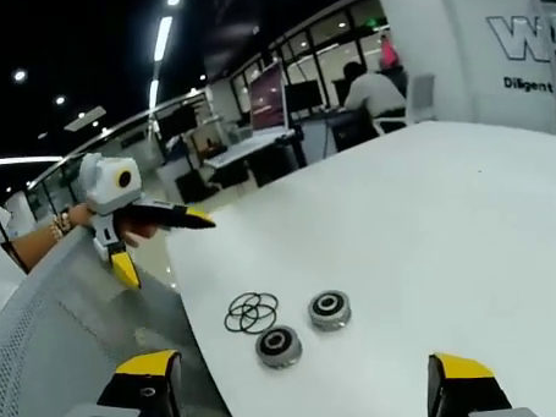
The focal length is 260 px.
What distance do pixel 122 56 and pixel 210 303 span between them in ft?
12.982

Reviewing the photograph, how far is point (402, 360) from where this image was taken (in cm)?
16.8

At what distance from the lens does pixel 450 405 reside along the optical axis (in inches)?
2.71

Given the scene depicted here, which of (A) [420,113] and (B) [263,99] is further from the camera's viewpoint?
(A) [420,113]

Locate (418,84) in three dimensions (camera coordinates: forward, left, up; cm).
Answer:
(150.5, -97.2, 91.3)

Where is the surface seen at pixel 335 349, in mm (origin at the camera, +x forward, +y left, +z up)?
(203, -49, -126)

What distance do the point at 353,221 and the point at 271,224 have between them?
0.156 metres

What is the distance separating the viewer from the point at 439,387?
8.7cm

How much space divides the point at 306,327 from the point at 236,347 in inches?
3.03

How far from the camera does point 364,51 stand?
312.3 cm

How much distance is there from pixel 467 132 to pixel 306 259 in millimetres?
804

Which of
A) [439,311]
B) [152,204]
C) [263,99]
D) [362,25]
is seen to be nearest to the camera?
[439,311]

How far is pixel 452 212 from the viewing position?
331mm

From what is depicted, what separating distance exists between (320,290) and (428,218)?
201mm

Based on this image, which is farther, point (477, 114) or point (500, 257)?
point (477, 114)

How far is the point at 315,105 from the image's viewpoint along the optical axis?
275.8cm

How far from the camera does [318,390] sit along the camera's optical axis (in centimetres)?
17.0

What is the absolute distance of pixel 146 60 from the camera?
3.166 metres

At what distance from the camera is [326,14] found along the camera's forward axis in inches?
124.47

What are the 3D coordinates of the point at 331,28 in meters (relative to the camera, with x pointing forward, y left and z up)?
(3.308, -0.752, 2.862)

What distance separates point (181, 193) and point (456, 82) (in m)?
3.598

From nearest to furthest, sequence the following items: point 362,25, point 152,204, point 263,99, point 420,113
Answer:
point 152,204 < point 263,99 < point 420,113 < point 362,25

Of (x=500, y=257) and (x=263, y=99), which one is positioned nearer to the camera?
(x=500, y=257)
